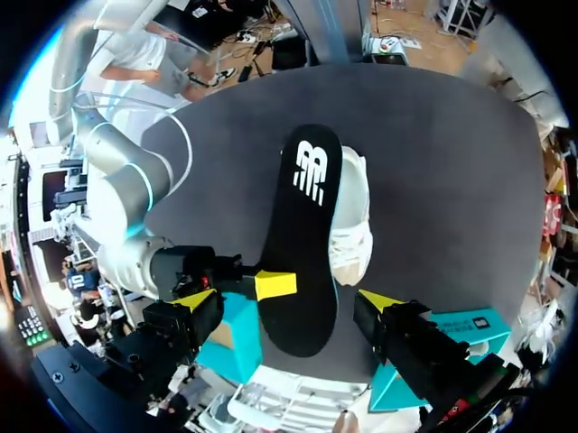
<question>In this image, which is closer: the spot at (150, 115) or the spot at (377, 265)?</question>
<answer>the spot at (377, 265)</answer>
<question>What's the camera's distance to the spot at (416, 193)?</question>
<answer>about 350 mm</answer>
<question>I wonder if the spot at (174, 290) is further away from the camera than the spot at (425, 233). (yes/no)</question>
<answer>no</answer>
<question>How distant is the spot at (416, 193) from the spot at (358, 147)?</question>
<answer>about 168 mm</answer>
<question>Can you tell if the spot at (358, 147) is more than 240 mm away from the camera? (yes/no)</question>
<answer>yes</answer>
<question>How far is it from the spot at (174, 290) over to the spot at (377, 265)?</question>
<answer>about 408 mm</answer>
